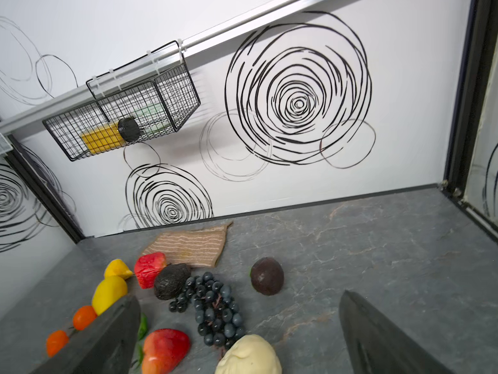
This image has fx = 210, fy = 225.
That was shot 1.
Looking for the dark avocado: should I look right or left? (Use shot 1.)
left

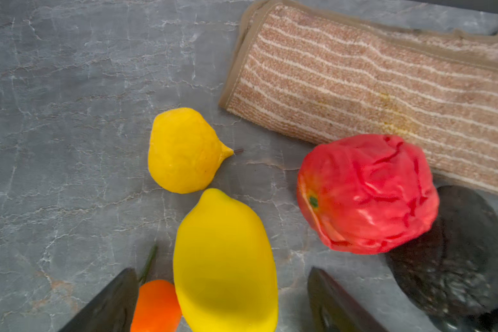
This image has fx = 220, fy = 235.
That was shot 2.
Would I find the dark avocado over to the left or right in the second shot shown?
right

